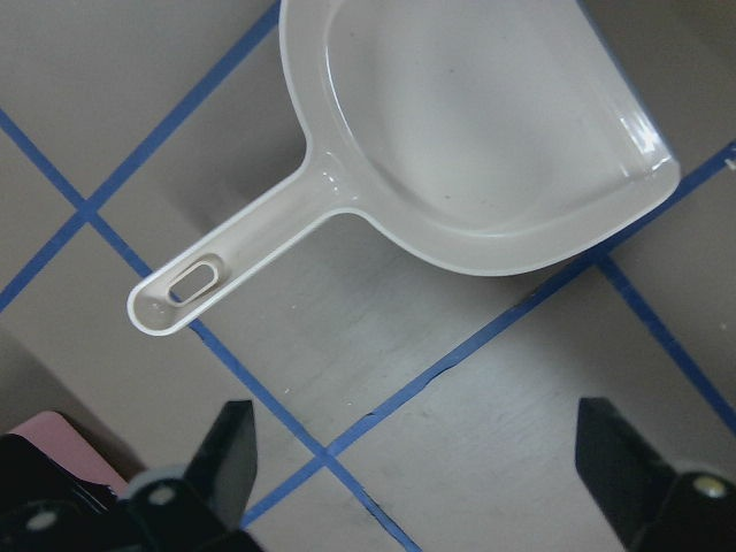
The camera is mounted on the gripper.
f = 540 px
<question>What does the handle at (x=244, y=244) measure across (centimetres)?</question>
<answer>3.0 centimetres.</answer>
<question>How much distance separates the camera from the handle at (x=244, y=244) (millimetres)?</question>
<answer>291 millimetres.</answer>
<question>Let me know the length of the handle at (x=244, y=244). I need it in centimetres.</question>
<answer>12.8 centimetres.</answer>
